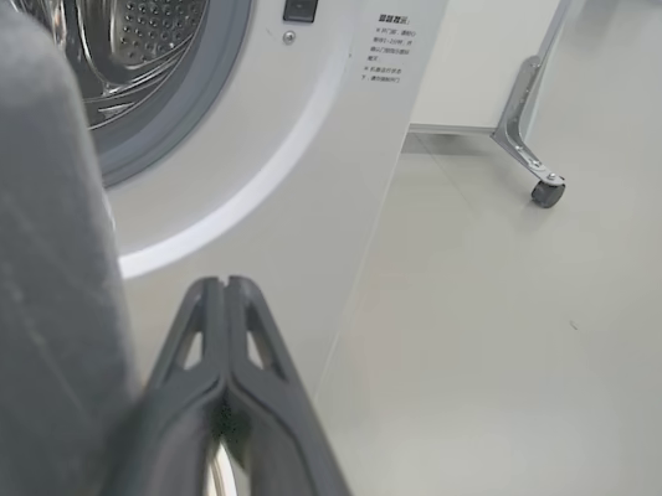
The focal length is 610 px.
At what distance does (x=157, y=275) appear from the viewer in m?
0.475

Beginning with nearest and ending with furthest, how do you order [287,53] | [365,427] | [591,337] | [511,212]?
[287,53], [365,427], [591,337], [511,212]

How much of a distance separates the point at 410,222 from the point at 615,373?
367 mm

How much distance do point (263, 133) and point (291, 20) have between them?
82 mm

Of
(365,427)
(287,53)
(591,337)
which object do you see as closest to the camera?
(287,53)

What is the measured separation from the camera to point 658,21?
2648mm

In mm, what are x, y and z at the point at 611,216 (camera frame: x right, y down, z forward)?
(518, -62, 1250)

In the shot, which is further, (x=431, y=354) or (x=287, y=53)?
(x=431, y=354)

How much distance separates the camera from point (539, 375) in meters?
0.864

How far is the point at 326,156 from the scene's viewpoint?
1.455 ft

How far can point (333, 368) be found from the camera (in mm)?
780

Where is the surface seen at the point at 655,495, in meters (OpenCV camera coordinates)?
(0.350, 0.270, 0.753)

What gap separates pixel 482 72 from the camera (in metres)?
1.208

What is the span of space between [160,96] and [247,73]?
0.063 metres

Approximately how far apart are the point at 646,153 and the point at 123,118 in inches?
55.21

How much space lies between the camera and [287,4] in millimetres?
382

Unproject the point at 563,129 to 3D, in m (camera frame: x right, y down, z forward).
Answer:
(0.542, -0.283, 1.545)

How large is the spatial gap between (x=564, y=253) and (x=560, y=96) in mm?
774

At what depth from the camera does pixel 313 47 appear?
15.88 inches

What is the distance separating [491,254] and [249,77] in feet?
2.403

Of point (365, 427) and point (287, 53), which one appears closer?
point (287, 53)

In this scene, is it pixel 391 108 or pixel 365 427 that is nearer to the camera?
pixel 391 108

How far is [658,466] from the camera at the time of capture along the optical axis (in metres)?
0.789
